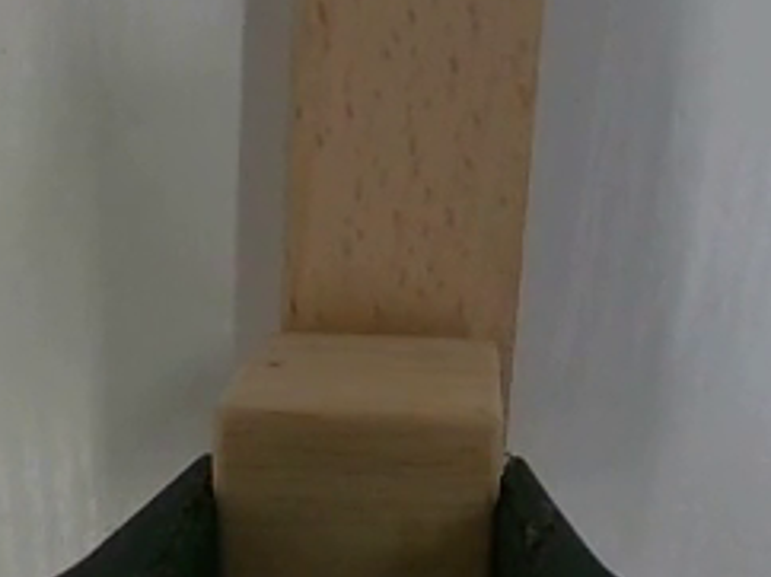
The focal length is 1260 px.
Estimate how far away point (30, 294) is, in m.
0.170
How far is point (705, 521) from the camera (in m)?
0.182
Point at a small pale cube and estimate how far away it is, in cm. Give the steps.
Location: (361, 492)
Endpoints: (216, 496), (493, 505)
Size in the image = √((493 − 216)² + (505 − 496)²) = 277 px
Real size ≈ 2.9 cm
Depth = focal length × real size ÷ size in the image = 1260 × 2.9 ÷ 277 = 13.2 cm
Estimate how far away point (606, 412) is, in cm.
17.7
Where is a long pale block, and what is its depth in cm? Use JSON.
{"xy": [415, 90], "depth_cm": 15.1}
